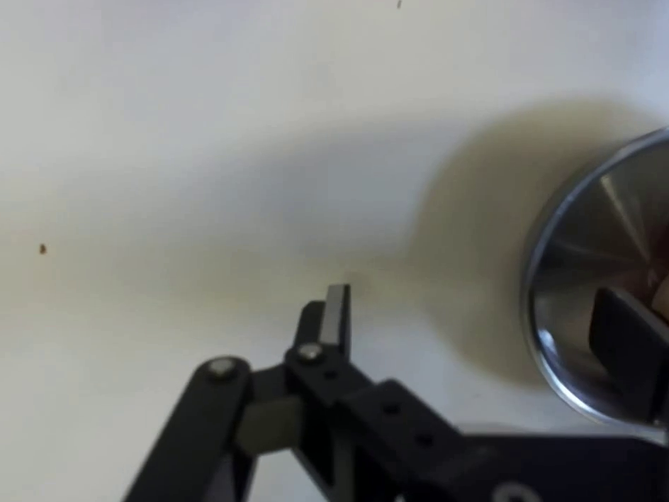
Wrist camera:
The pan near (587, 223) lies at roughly 16.3 cm from the camera.
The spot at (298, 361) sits 11.5 cm from the camera.
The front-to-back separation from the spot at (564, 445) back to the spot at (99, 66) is 8.6 cm.
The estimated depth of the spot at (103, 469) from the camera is 22.1 cm.
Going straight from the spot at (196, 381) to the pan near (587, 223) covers 12.8 cm.
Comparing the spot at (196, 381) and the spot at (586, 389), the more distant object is the spot at (586, 389).
